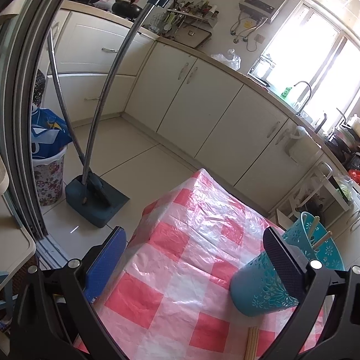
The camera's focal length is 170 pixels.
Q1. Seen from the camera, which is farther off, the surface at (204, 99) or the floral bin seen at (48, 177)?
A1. the surface at (204, 99)

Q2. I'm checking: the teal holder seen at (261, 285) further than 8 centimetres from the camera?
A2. yes

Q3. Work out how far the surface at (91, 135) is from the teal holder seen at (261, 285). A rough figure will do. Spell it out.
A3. fifty-two centimetres

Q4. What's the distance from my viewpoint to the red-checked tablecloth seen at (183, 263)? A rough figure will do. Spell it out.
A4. twenty-four centimetres

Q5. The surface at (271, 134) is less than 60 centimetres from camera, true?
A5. no

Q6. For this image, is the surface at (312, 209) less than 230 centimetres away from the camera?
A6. yes

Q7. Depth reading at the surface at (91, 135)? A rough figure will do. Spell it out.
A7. forty-three centimetres

